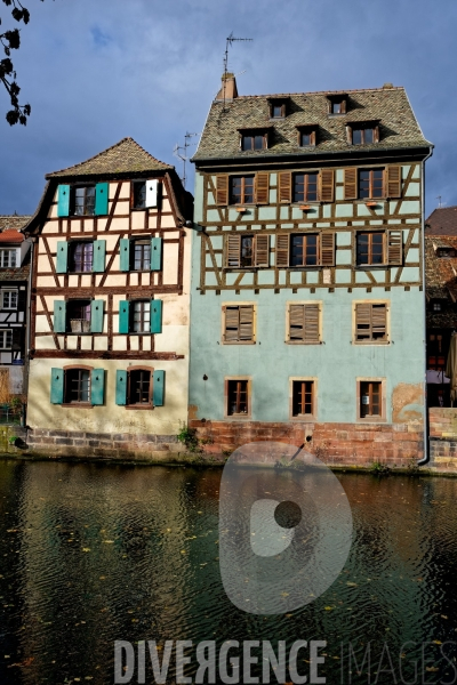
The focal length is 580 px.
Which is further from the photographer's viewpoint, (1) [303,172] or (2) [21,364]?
(2) [21,364]

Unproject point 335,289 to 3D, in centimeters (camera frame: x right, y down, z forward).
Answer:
(381, -189, 2069)

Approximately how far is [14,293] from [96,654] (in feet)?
96.9

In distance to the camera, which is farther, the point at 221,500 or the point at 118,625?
the point at 221,500

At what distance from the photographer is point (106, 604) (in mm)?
7887

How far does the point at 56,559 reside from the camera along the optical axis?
381 inches

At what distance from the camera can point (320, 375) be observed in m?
20.5

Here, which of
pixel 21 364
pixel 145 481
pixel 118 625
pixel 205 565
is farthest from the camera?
pixel 21 364

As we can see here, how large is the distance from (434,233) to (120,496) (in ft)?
123

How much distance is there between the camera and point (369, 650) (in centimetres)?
677

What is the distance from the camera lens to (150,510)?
43.9 feet

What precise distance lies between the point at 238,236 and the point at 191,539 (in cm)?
1302

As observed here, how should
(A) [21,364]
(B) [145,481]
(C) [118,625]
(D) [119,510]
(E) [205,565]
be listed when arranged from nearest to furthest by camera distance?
(C) [118,625], (E) [205,565], (D) [119,510], (B) [145,481], (A) [21,364]

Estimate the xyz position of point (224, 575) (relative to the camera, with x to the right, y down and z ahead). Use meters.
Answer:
(-0.06, 3.68, 9.13)

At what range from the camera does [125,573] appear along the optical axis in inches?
360

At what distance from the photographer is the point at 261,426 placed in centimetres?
2080

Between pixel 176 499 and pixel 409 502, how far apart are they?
5944 millimetres

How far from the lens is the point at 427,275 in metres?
30.1

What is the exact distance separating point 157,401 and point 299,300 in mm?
6413

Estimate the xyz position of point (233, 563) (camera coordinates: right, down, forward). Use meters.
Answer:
(0.09, 3.69, 9.69)

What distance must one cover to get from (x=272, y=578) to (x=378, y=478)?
10.4 metres

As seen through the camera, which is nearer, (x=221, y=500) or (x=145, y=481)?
(x=221, y=500)

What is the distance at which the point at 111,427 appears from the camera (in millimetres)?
21938
